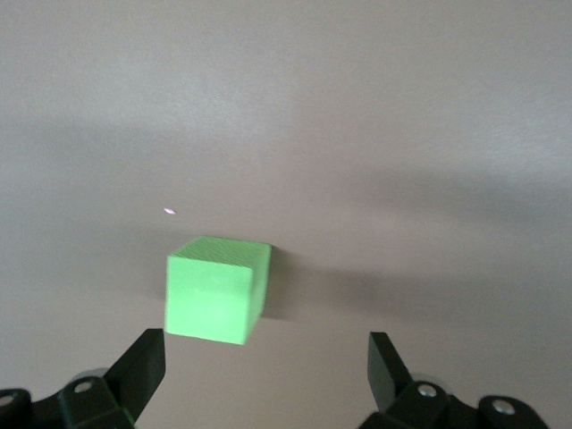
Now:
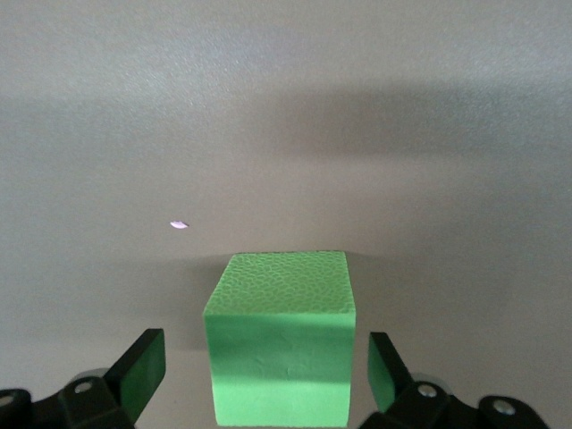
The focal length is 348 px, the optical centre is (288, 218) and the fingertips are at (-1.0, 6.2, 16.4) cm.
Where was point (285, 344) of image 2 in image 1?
[212, 282]
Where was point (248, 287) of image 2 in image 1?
[200, 250]
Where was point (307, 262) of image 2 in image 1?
[243, 245]
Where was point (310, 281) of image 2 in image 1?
[238, 253]
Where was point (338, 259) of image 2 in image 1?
[263, 247]
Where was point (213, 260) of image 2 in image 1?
[187, 237]
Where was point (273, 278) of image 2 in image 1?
[218, 249]
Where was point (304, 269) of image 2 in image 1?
[239, 248]
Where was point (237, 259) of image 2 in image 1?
[201, 238]
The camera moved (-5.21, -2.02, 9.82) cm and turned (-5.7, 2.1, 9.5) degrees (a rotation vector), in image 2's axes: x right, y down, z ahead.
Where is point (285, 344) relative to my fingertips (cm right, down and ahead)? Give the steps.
In image 1: (212, 282)
Lens distortion: small
Without the rotation = (212, 282) rotated by (5.7, -2.1, -9.5) degrees = (209, 260)
Parallax in y = 260 - 344 = -84 px
Pixels from centre = 260 - 218 = 42 px
Depth = (focal length * move down - pixels from centre * move ahead) / parallax = (348 * (-2.02) - 42 * 9.82) / (-84) = (-702.96 - 412.44) / (-84) = -1115.4 / (-84) = 13.3 cm
Right of the camera = (x - centre x) * depth / focal length = (285 - 288) * 13.3 / 348 = -0.1 cm
Down from the camera = (y - centre y) * depth / focal length = (344 - 218) * 13.3 / 348 = 4.8 cm
Offset = (right, down, depth) - fingertips = (-0.1, 4.8, 13.3) - (-1.0, 6.2, 16.4) = (0.9, -1.4, -3.1) cm
Is that point where the fingertips would close? maybe
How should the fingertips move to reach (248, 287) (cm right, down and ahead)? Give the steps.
In image 1: (200, 250)
Lens distortion: small
Without the rotation = (200, 250) rotated by (5.7, -2.1, -9.5) degrees = (191, 231)
Parallax in x = 191 - 248 = -57 px
Pixels from centre = 191 - 288 = -97 px
Depth = (focal length * move right - pixels from centre * move ahead) / parallax = (348 * (-5.21) - (-97) * 9.82) / (-57) = (-1813.08 - (-952.54)) / (-57) = -860.54 / (-57) = 15.1 cm
Right of the camera = (x - centre x) * depth / focal length = (248 - 288) * 15.1 / 348 = -1.7 cm
Down from the camera = (y - centre y) * depth / focal length = (287 - 218) * 15.1 / 348 = 3.0 cm
Offset = (right, down, depth) - fingertips = (-1.7, 3.0, 15.1) - (-1.0, 6.2, 16.4) = (-0.7, -3.2, -1.3) cm
Is that point where the fingertips would close? no
